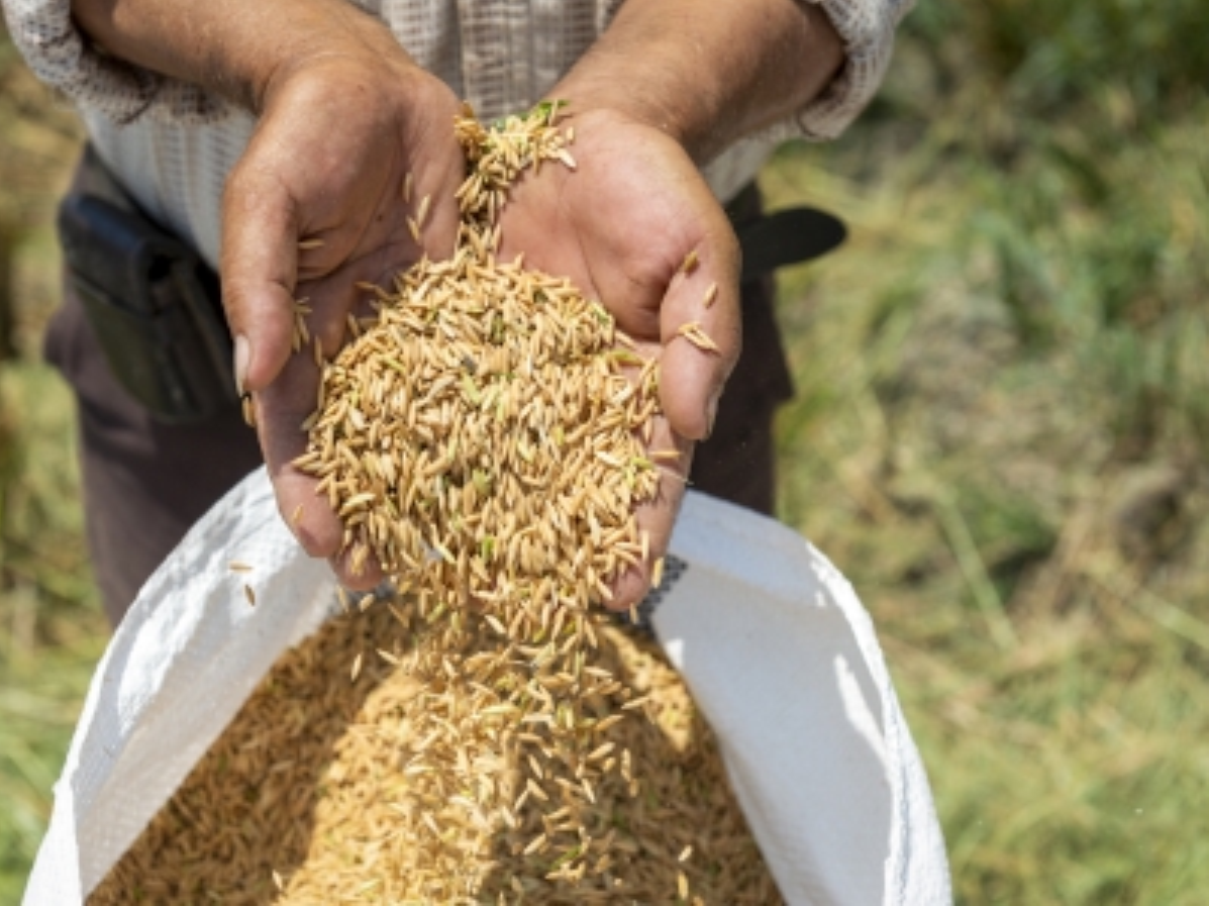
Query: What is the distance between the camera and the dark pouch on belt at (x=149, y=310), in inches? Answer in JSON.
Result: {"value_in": 47}
